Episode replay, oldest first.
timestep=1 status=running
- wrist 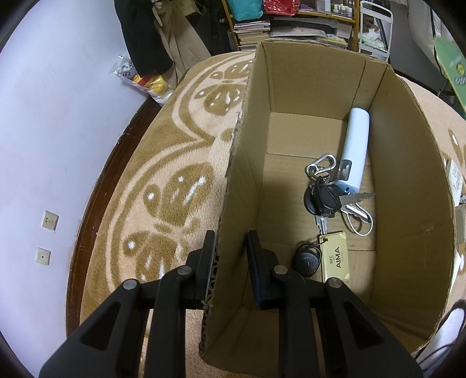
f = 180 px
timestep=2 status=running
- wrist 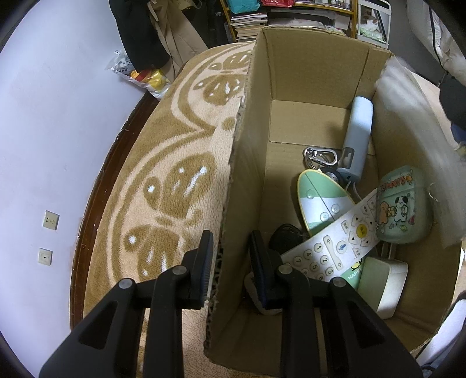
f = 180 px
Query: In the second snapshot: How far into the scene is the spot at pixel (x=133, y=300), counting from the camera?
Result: 0.056 metres or so.
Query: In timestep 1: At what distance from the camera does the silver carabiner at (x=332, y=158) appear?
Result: About 0.177 metres.
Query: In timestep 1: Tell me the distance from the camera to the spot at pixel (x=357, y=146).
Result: Its depth is about 0.155 metres.
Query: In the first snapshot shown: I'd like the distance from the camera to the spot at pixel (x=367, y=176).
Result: Somewhere near 0.165 metres.
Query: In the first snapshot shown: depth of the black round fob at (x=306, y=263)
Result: Looks like 0.145 metres.
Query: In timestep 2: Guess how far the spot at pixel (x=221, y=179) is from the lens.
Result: Depth: 0.206 metres.
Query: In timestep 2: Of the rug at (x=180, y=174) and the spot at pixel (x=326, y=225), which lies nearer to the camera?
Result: The spot at pixel (x=326, y=225) sits closer.
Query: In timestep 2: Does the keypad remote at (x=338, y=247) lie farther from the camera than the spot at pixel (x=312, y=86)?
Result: no
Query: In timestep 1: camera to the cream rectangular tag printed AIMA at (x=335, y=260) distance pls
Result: I'd estimate 0.142 metres.
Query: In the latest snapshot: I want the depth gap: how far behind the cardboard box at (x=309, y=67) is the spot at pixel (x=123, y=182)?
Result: Looks like 0.115 metres.
